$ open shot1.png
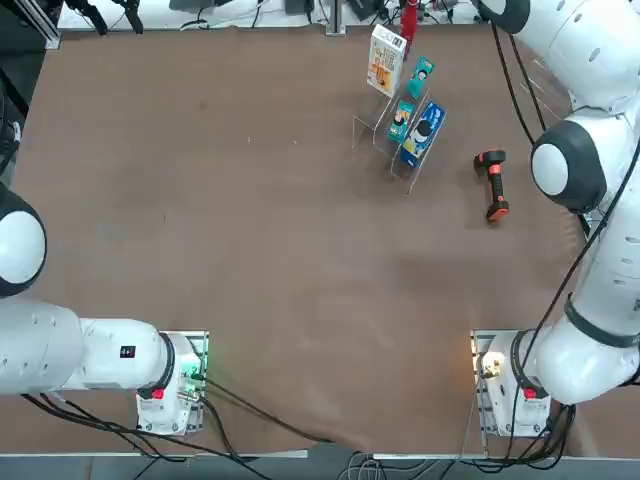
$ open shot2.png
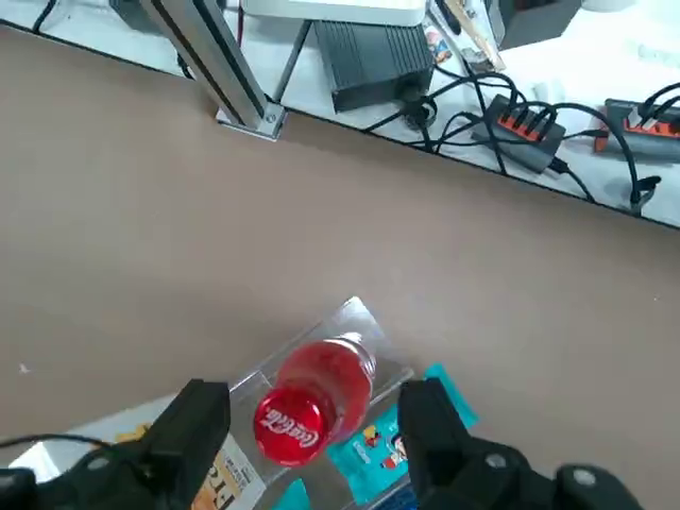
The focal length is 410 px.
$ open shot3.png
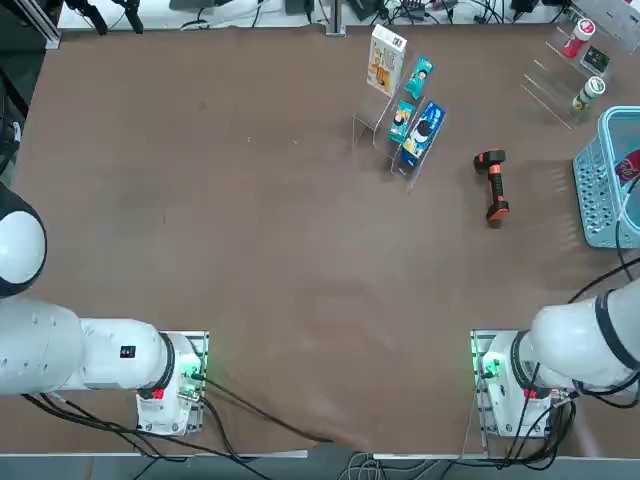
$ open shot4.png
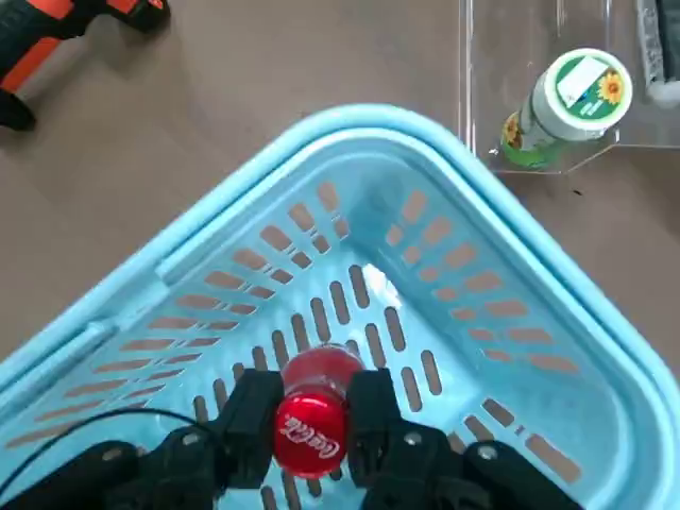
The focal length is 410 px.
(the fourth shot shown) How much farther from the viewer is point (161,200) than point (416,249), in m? 0.09
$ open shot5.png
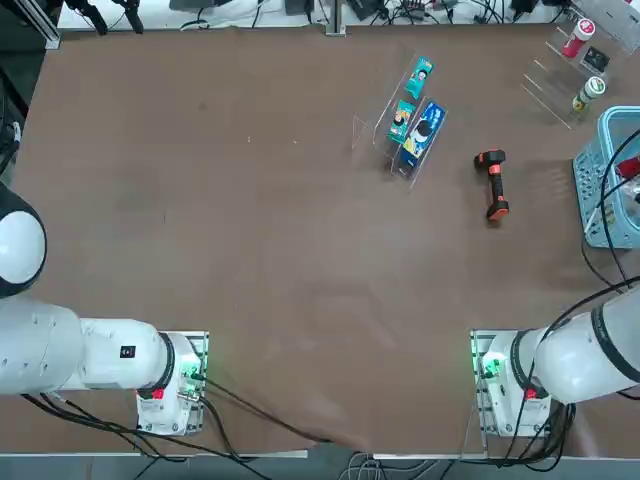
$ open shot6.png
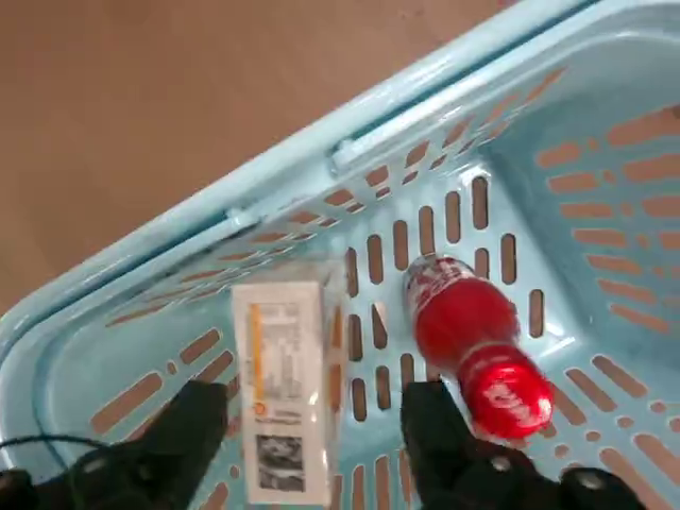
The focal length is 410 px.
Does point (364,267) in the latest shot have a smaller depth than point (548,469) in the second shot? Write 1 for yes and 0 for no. 1
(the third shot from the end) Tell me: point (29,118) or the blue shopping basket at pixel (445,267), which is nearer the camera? blue shopping basket at pixel (445,267)
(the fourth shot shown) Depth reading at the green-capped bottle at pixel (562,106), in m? 0.25
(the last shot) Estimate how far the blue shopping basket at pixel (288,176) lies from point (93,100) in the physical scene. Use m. 0.27
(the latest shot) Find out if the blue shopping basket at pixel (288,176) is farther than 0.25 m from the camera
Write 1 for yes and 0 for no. 0
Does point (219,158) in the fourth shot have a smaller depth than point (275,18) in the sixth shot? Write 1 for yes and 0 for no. 0
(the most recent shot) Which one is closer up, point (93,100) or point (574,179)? point (574,179)
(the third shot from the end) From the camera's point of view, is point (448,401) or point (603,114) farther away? point (448,401)
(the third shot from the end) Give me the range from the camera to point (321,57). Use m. 0.39
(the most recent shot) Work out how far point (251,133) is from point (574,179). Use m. 0.22
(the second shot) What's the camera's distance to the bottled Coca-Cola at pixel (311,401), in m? 0.15
